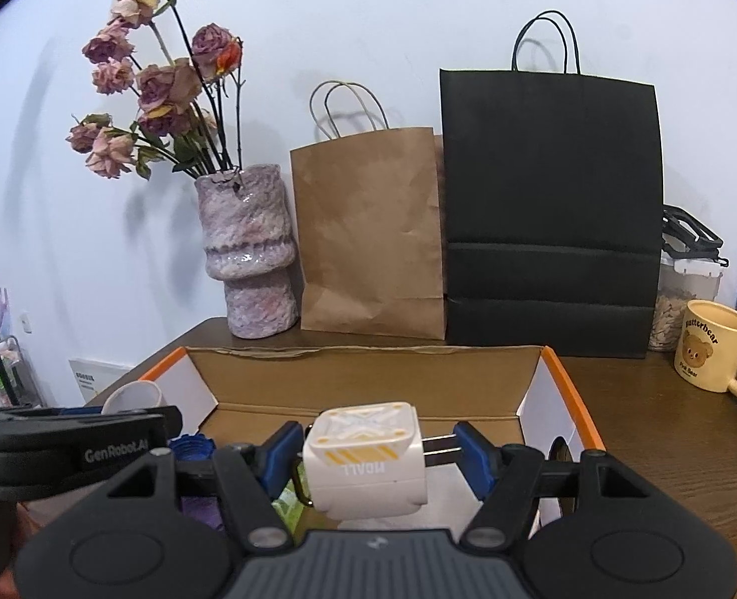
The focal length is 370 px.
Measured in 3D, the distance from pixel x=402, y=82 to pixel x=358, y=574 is 55 cm.
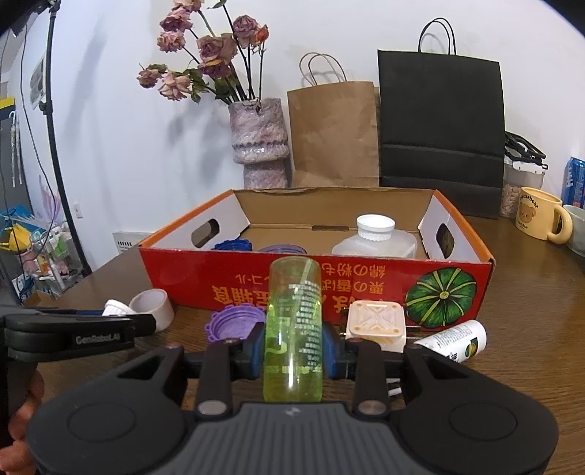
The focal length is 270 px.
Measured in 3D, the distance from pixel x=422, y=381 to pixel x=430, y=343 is 12 cm.
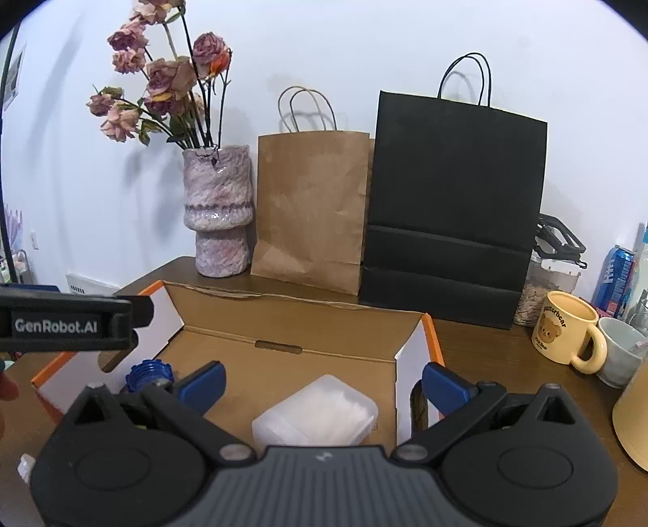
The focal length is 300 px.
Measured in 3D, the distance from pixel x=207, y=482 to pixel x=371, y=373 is 30 cm.
